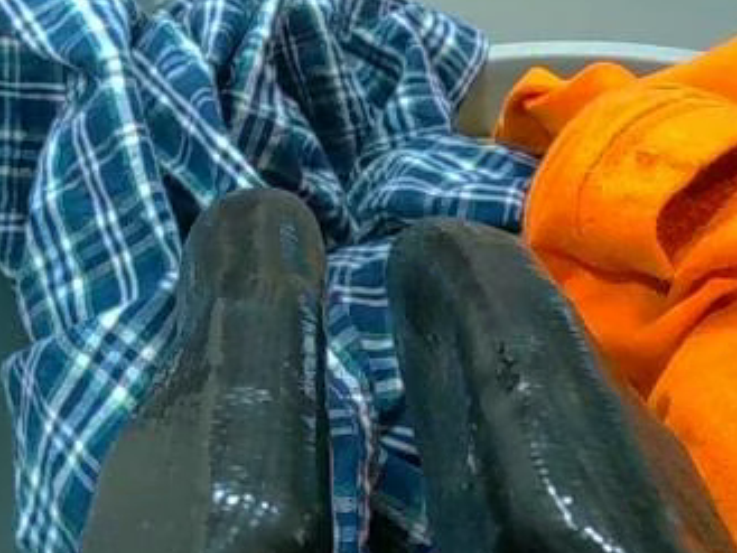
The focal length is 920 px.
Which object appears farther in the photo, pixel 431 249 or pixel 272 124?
pixel 272 124

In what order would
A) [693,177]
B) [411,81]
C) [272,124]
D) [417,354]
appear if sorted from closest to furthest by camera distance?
[417,354] < [693,177] < [272,124] < [411,81]

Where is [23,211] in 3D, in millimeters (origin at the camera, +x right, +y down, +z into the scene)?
(-98, -18, 252)

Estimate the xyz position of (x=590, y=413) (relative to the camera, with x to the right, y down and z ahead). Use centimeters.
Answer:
(1.5, 0.9, 6.6)

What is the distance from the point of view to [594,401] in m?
0.07

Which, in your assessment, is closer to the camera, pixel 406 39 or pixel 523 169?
pixel 523 169

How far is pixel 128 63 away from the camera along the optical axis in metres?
0.22

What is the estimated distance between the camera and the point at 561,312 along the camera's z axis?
7.8 centimetres

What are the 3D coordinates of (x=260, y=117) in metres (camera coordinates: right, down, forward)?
(-0.030, -0.043, 0.245)

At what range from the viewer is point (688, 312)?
0.457 feet

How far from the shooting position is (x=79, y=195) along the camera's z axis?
0.21m

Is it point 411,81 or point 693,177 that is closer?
point 693,177

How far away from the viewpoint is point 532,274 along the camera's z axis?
0.09 m

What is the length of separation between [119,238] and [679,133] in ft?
0.40

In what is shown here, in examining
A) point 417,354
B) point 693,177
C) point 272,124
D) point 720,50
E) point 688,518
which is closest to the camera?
point 688,518

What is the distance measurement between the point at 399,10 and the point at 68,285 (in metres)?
0.21

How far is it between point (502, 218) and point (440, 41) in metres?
0.13

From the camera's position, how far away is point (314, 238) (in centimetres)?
9.4

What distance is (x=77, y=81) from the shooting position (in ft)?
0.75

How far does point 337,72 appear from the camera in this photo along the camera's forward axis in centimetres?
34.0

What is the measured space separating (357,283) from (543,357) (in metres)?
0.17

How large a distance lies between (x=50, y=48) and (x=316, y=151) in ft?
0.26
